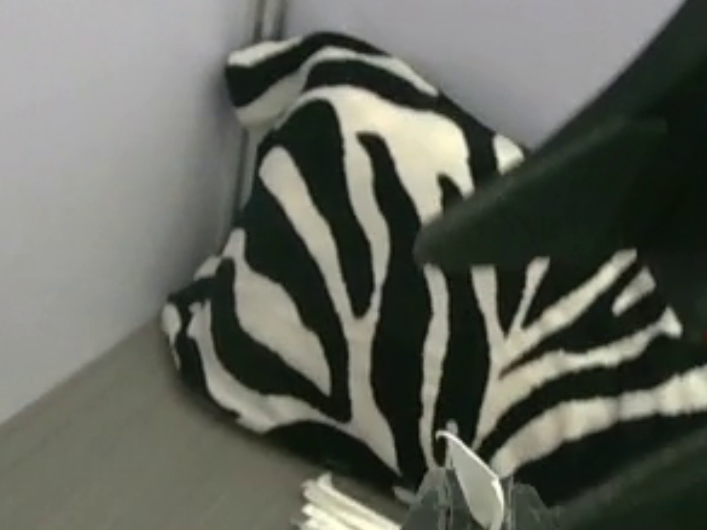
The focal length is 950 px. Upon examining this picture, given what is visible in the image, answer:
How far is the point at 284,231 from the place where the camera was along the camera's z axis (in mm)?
856

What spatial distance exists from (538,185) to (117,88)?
61.9 cm

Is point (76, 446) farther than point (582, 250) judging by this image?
Yes

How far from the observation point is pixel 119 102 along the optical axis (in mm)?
832

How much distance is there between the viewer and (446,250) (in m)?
0.27

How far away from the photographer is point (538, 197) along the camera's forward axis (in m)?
0.26

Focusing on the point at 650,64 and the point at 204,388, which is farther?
the point at 204,388

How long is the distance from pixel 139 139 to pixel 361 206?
20.5 cm

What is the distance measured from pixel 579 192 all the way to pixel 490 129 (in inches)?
23.46

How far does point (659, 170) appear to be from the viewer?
0.880 feet

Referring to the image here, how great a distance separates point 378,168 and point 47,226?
270mm

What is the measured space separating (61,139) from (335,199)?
0.22 metres

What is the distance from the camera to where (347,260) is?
822 mm

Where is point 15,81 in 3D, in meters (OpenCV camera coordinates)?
(-0.232, -0.126, 0.724)

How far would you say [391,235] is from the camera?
2.643 feet

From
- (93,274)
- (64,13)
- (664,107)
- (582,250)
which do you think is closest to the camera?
(664,107)

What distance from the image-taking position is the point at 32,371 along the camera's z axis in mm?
873

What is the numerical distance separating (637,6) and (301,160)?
312 millimetres

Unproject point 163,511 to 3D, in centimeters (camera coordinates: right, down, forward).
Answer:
(-15.7, 20.6, 80.6)

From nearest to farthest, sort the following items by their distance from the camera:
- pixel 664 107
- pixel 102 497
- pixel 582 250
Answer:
pixel 664 107
pixel 582 250
pixel 102 497

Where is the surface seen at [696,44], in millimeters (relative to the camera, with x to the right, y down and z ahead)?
(90, -58, 247)

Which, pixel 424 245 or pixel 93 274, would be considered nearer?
pixel 424 245

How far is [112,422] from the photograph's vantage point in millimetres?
885
